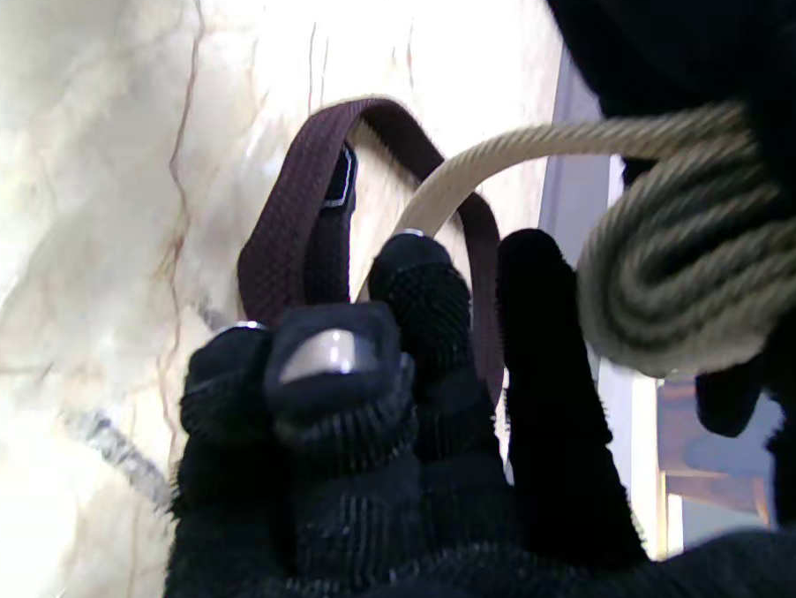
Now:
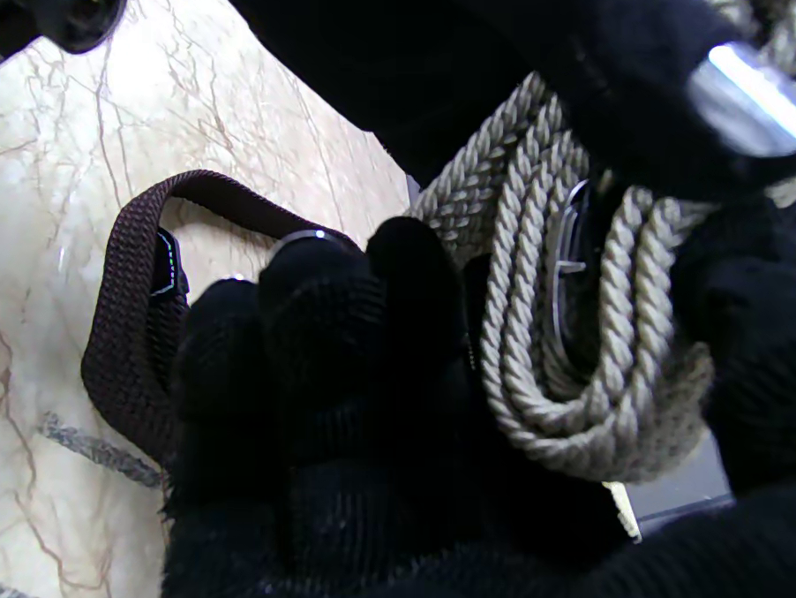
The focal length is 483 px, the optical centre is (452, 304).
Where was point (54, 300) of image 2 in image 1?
[234, 184]
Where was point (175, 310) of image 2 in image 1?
[338, 226]
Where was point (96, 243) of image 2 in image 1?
[282, 141]
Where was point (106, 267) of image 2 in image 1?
[284, 167]
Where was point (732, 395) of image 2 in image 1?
on the gripper
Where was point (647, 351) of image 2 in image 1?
moved
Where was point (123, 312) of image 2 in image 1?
[293, 216]
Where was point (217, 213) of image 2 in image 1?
[385, 144]
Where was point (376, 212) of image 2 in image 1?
[515, 188]
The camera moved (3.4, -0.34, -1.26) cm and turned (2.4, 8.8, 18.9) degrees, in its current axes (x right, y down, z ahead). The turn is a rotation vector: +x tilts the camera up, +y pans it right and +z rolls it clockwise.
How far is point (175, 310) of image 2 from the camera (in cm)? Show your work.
Match in image 1: (338, 226)
Lens distortion: small
With the camera's turn undone = (338, 226) rotated by (-2.4, -8.8, -18.9) degrees = (241, 298)
Disparity in x = 241 - 175 = 66 px
Pixels from centre = 241 - 452 = -211 px
Depth = (focal length × move right - pixels from centre × move ahead) / disparity = (483 × 3.4 - (-211) × (-1.26)) / 66 = (1642.2 - 265.86) / 66 = 1376.34 / 66 = 20.9 cm
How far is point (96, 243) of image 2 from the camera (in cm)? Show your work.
Match in image 1: (282, 141)
Lens distortion: small
With the camera's turn undone = (282, 141) rotated by (-2.4, -8.8, -18.9) degrees = (152, 232)
Disparity in x = 152 - 96 = 56 px
Pixels from centre = 152 - 452 = -300 px
Depth = (focal length × move right - pixels from centre × move ahead) / disparity = (483 × 3.4 - (-300) × (-1.26)) / 56 = (1642.2 - 378) / 56 = 1264.2 / 56 = 22.6 cm
